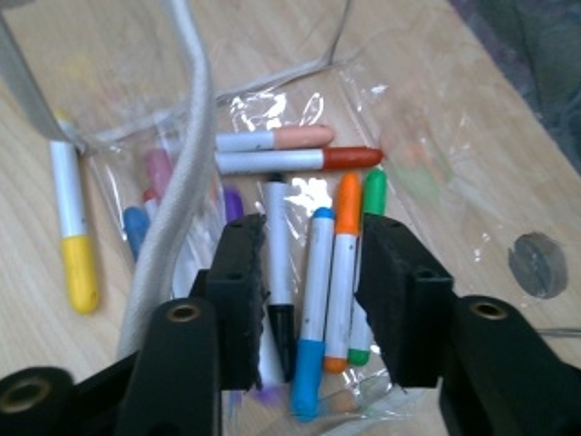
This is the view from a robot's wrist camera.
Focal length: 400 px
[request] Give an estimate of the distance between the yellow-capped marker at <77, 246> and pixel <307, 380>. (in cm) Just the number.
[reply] 16
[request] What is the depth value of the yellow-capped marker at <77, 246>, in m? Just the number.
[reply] 0.23
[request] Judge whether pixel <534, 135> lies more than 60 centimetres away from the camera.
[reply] no
